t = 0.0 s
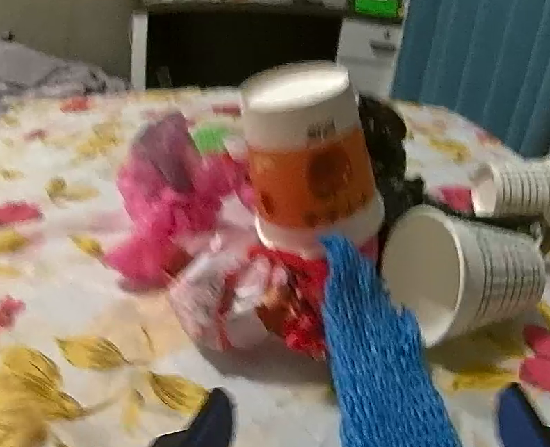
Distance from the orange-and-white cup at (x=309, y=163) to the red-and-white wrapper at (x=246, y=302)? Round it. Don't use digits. seven centimetres
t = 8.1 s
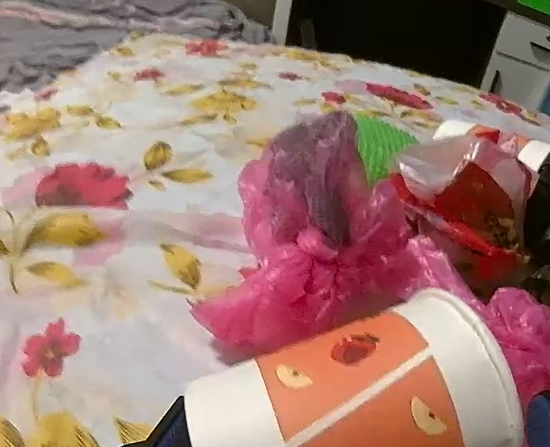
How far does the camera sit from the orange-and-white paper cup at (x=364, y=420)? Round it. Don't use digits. nine centimetres
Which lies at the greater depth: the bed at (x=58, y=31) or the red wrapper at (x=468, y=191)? the bed
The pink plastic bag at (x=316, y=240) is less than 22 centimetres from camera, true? yes
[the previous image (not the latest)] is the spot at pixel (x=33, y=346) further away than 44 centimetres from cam no
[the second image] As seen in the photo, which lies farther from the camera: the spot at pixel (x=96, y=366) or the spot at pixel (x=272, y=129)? the spot at pixel (x=272, y=129)
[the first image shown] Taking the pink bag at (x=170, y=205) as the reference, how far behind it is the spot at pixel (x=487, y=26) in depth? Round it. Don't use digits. sixty centimetres
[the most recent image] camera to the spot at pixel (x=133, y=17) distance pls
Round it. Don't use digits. one hundred thirty-two centimetres
